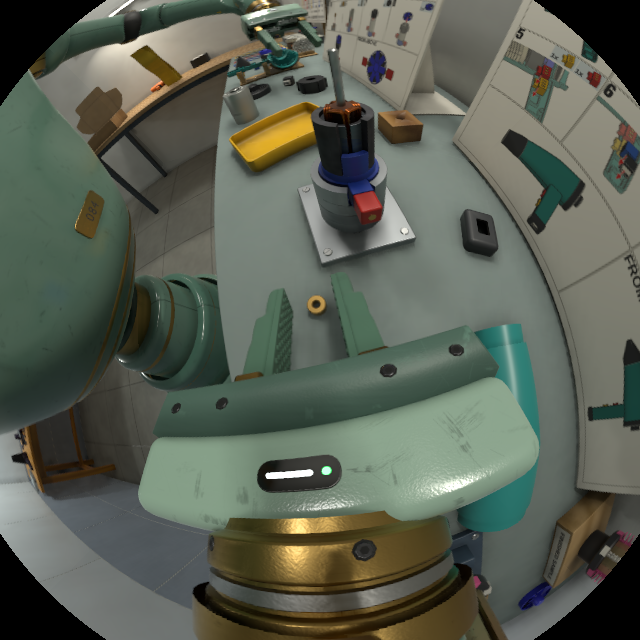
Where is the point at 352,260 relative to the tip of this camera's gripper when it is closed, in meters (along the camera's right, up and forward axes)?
(0.032, 0.029, 0.026)

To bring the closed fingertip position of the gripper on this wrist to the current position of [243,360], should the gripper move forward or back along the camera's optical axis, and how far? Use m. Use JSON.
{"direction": "forward", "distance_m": 0.022}

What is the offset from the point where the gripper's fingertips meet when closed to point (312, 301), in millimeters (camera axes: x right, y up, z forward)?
(1, -4, 15)

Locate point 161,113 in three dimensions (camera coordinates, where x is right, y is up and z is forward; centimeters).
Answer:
(-124.2, 161.8, 98.0)

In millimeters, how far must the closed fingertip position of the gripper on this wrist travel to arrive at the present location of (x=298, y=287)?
31

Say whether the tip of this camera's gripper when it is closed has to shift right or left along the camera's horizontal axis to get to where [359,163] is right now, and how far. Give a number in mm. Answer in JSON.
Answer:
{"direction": "right", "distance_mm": 29}

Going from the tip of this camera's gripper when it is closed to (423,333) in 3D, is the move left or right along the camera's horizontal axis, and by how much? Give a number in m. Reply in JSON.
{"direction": "right", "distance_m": 0.081}

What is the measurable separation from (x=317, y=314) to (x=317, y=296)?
0.013 metres

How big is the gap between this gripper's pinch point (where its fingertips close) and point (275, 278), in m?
0.048

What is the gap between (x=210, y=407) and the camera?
64 mm

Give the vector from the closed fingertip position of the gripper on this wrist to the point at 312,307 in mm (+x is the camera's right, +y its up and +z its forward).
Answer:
(1, -8, 14)

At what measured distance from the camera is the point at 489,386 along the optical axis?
44 mm

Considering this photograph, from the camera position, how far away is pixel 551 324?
13.4cm

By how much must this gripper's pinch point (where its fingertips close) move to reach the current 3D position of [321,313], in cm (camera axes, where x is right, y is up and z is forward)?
(0.7, -1.3, 1.6)

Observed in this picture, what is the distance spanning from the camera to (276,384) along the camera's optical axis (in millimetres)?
66

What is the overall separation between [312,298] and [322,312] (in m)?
0.012

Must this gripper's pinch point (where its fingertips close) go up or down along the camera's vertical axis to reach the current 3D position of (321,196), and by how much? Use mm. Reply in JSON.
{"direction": "up", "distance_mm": 68}

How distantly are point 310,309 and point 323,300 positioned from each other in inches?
0.44

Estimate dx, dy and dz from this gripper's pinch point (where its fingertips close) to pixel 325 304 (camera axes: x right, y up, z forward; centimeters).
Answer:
(1.0, -0.6, 1.3)

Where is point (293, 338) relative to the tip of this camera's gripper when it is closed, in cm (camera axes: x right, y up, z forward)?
(-1.4, -3.1, 1.9)
